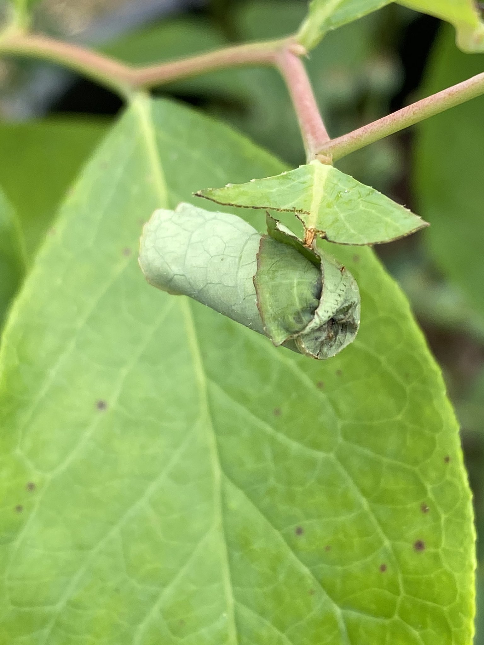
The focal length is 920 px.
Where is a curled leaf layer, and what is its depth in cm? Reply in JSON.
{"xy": [253, 277], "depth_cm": 6.6}
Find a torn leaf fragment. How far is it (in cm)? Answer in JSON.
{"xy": [324, 205], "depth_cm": 6.8}
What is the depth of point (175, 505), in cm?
9.4
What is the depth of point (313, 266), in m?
0.068
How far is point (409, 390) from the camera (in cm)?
9.3
